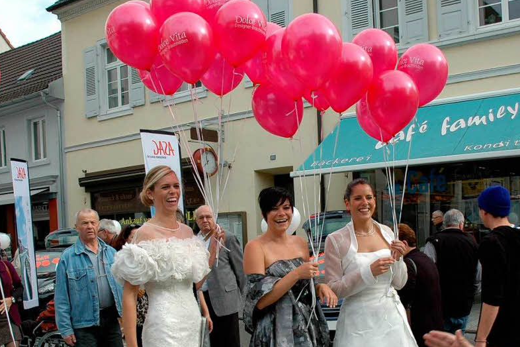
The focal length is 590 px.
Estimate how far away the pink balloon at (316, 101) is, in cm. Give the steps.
Endpoints: (308, 93), (327, 110)
True size ≈ 21.9 cm
Size in the image = √((327 − 308)² + (110 − 93)²) = 25 px
Depth = focal length × true size ÷ size in the image = 590 × 21.9 ÷ 25 = 516.8 cm
